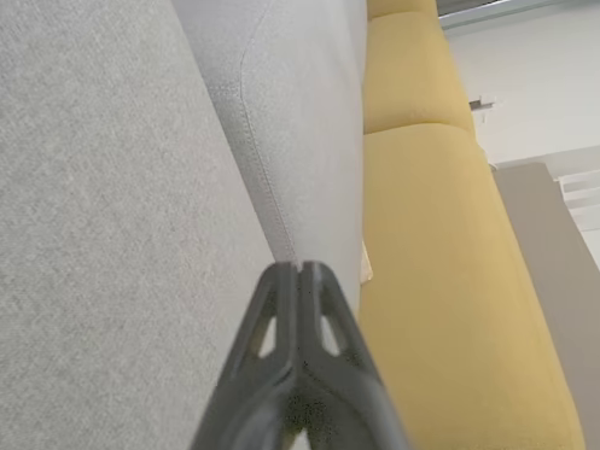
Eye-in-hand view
distance the point at (438, 338) and the point at (448, 276)
A) 3.7in
B) 6.5in
B
What depth would a depth sensor at the camera report for the point at (0, 237)?
A) 7.1in
B) 12.9in
A
What's the distance to the point at (438, 338) from the camera position?
A) 27.4in
B) 40.2in
B
Give the 3D distance separating the point at (80, 245) and the point at (500, 175).
A) 53.3in
B) 77.4in
B
Which is closer to where the photo was taken from, the point at (80, 245) or the point at (500, 175)?
A) the point at (80, 245)
B) the point at (500, 175)
A
Distance, the point at (536, 264) to the point at (491, 56)?
A) 65.1in
B) 140.2in
A
Report the depth value at the point at (536, 264).
A) 110.3in
B) 63.0in
C) 193.3in
D) 36.0in
B
What's the camera depth reading for the point at (491, 56)?
A) 61.6in
B) 115.0in
B
